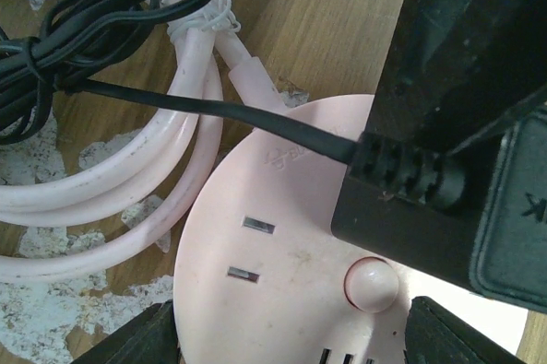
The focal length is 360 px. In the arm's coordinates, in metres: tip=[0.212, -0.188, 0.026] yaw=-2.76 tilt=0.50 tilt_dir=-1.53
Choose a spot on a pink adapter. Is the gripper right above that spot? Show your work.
Pink adapter: pixel (291, 314)
Going straight down, the gripper lands at: (290, 324)
Gap right in the picture ~ 0.000 m
Gap up in the picture ~ 0.004 m
Picture right, in the arm's axes = (cos(yaw), sin(yaw)) = (cos(-2.76), sin(-2.76)) = (-0.928, -0.372)
Picture up, in the arm's axes = (-sin(yaw), cos(yaw)) = (0.372, -0.928)
Move = gap right * picture right + gap up * picture up = 0.000 * (-0.928, -0.372) + 0.004 * (0.372, -0.928) = (0.001, -0.004) m
New position = tip + move = (0.212, -0.188) + (0.001, -0.004) = (0.213, -0.192) m
Distance to move = sqrt(0.001**2 + (-0.004)**2) = 0.004 m
Lined up (within 0.02 m)? 0.004 < 0.02, so yes
